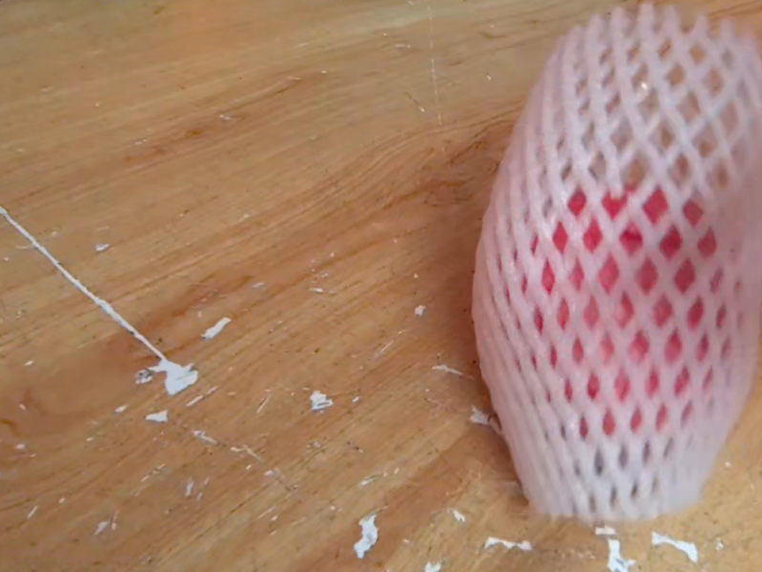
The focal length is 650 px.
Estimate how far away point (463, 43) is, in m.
0.352
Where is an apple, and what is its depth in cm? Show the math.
Position in the image: (632, 292)
Edges: (625, 186), (634, 431)
Span in the image = √((634 - 625)² + (431 - 186)²) = 245 px
Real span ≈ 5.6 cm
Depth = focal length · real span / span in the image = 650 · 5.6 / 245 = 14.9 cm
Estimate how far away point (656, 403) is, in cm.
16.1
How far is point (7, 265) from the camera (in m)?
0.208
